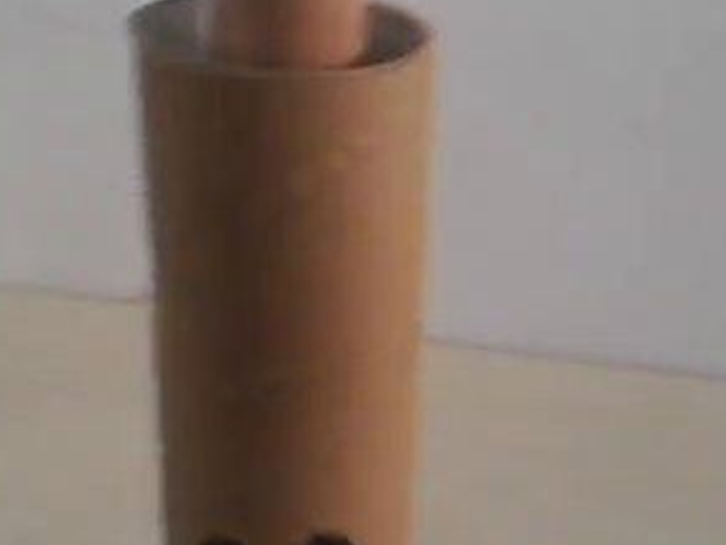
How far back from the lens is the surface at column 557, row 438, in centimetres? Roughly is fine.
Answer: ~56 cm
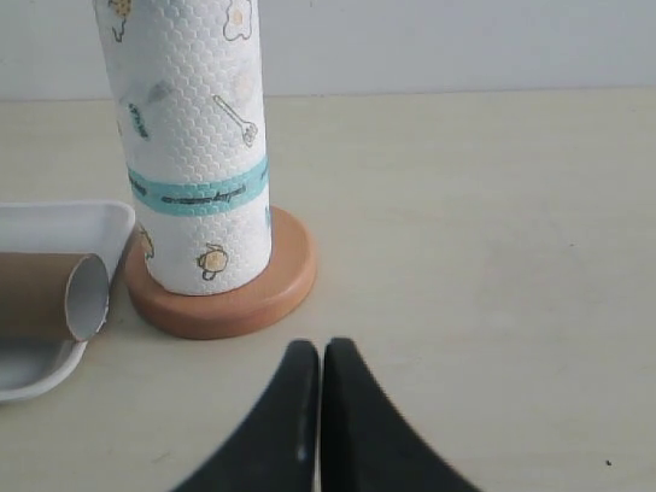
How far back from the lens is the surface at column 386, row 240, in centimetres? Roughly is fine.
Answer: ~45 cm
